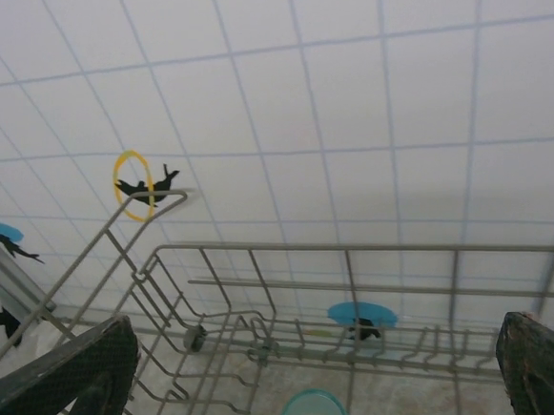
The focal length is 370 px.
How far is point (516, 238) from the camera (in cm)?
34.7
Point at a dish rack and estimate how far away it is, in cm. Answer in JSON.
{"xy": [215, 364], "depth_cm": 49.3}
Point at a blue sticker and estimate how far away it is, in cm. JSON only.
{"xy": [341, 312], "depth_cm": 47.9}
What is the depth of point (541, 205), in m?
0.319
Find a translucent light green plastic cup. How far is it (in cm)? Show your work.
Position in the image: (312, 407)
Edge pixels: (284, 407), (342, 407)
Apparent span = 342 − 284 = 58 px
Physical span ≈ 4.5 cm
Distance from the camera = focal length × physical span ÷ apparent span = 370 × 4.5 ÷ 58 = 28.7 cm
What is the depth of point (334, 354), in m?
0.471
